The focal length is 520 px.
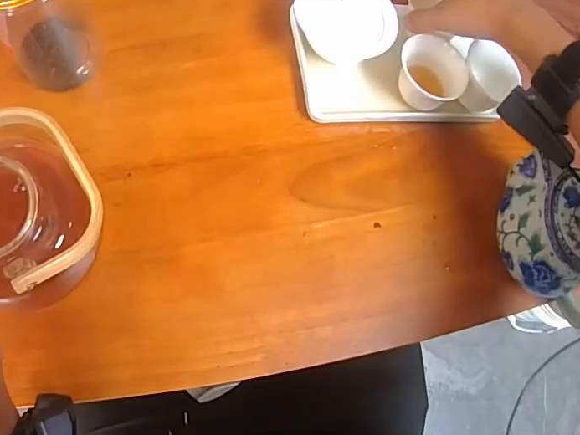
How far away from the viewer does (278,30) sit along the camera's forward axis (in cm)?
47.5

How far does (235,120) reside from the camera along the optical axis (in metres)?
0.447

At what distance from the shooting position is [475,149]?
0.476 meters

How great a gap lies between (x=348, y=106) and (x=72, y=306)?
29.5cm

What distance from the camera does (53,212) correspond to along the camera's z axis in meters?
0.365

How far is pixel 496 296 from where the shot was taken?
45.5cm

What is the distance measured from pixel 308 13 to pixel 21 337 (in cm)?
36.8

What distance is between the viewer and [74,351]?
385 mm

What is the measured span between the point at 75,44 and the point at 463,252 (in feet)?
1.328

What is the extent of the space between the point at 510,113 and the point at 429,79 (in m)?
0.102

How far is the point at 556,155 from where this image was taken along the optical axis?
1.189 ft

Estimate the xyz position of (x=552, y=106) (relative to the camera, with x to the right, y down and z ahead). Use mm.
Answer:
(195, -77, 332)

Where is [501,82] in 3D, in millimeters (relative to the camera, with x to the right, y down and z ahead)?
(215, -127, 462)

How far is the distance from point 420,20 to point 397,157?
0.124 meters

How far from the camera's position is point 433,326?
0.445 meters

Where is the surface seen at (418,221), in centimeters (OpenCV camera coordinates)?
(11.7, 0.3, 45.3)

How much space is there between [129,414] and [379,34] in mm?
495

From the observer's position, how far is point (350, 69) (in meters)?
0.463
